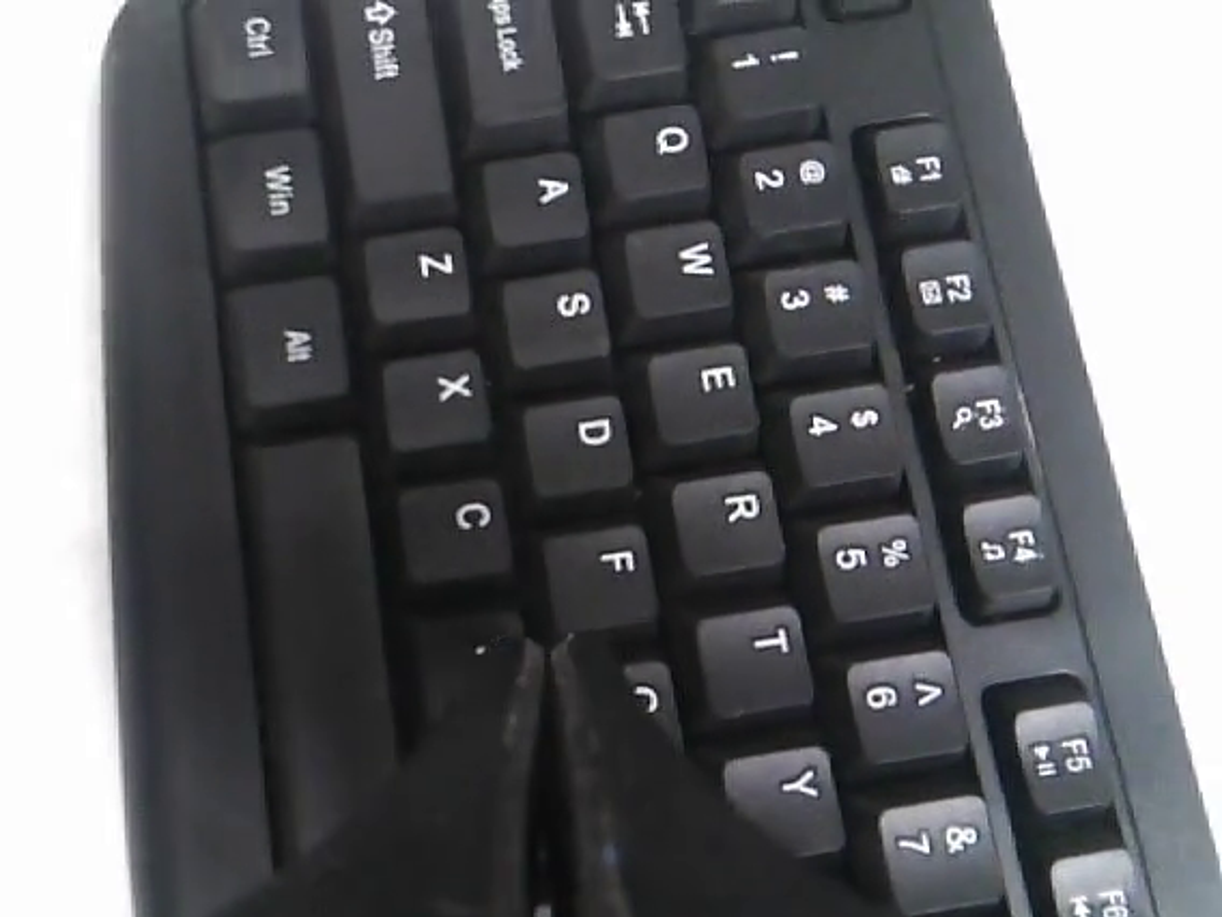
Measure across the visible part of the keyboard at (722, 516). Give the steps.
Physical size ~ 14.6 cm
Edges: (110, 516), (1124, 516)
Apparent size = 1124 - 110 = 1014 px
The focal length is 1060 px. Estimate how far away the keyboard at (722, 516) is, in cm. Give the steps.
Distance = focal length * physical size / apparent size = 1060 * 14.6 / 1014 = 15.3 cm
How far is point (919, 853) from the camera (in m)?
0.14
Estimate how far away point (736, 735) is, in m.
0.14
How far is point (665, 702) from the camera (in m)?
0.14
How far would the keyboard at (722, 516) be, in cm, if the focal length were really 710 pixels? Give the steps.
Distance = focal length * physical size / apparent size = 710 * 14.6 / 1014 = 10.2 cm
